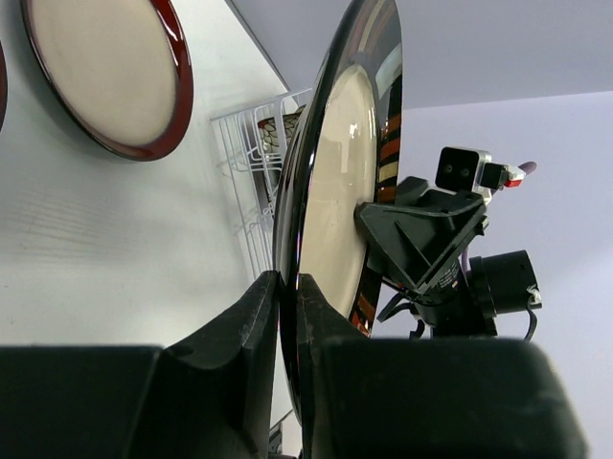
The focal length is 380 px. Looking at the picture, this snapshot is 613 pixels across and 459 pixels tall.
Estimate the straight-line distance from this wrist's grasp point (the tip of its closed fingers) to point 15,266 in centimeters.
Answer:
23.0

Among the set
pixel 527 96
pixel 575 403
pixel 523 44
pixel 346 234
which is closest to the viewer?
pixel 575 403

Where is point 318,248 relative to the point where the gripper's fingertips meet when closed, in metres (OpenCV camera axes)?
(0.014, -0.010, 0.049)

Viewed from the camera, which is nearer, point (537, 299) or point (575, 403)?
point (575, 403)

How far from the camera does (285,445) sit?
2.538ft

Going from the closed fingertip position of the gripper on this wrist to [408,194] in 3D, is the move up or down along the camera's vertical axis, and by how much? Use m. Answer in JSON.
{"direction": "up", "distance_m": 0.054}

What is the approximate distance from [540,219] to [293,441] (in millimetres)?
744

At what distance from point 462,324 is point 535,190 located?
63.3cm

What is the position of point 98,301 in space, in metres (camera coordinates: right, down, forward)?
(-0.183, 0.059, 0.333)

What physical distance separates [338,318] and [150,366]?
6.0cm

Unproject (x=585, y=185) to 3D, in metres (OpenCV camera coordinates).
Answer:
(0.625, -0.112, 0.816)

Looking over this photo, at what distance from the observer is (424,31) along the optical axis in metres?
0.661

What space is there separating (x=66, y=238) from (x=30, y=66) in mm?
132

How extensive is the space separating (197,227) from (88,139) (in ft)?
0.607

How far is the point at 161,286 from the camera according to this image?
1.362ft

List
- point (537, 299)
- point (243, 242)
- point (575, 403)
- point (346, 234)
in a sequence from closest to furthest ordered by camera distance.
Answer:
point (575, 403) < point (346, 234) < point (537, 299) < point (243, 242)

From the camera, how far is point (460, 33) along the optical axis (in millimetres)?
663

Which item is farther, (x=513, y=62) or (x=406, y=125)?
(x=406, y=125)

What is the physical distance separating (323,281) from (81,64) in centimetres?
27.7

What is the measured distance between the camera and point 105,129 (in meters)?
0.331

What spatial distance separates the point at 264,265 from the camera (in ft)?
2.263

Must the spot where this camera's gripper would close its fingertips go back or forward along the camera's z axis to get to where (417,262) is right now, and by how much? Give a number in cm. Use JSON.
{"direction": "forward", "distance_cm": 12.9}

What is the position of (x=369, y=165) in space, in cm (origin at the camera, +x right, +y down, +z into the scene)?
(4.5, -4.8, 25.5)

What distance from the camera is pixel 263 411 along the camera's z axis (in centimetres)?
11.8

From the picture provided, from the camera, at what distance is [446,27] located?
64.8cm

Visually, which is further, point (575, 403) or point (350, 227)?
point (350, 227)

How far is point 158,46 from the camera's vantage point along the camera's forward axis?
1.315 ft
